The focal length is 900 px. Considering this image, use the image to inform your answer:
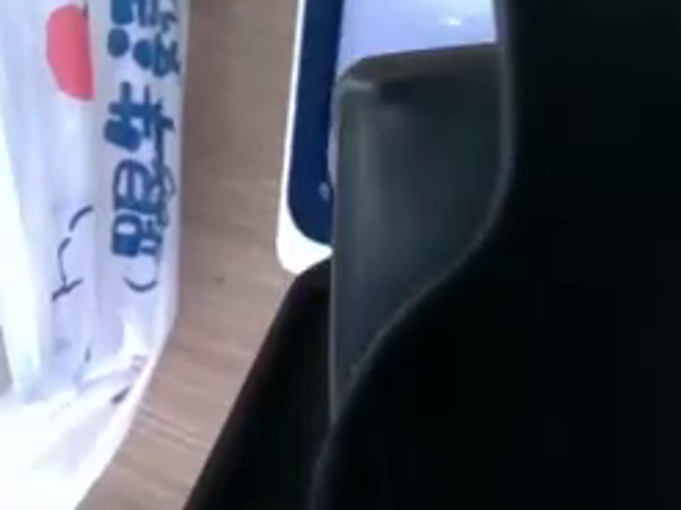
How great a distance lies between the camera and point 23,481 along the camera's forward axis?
1.029 ft

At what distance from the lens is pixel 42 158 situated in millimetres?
286

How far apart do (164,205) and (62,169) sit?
1.60 inches

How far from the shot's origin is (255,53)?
0.329 meters

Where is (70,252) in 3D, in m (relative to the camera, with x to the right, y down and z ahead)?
(-0.085, 0.000, 0.295)

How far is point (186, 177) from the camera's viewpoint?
345 mm

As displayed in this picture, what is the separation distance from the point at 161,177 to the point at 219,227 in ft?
0.095

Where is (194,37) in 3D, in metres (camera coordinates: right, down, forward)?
(-0.053, -0.079, 0.345)

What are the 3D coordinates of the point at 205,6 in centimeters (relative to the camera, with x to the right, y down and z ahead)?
(-4.8, -9.0, 34.2)

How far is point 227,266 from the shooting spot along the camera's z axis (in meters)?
0.333

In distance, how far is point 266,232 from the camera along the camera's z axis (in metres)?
0.323

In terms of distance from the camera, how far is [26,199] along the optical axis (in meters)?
0.278

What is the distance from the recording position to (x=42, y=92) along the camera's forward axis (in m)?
0.284

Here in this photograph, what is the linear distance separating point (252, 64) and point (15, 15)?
8.2 centimetres

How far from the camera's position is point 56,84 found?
288mm
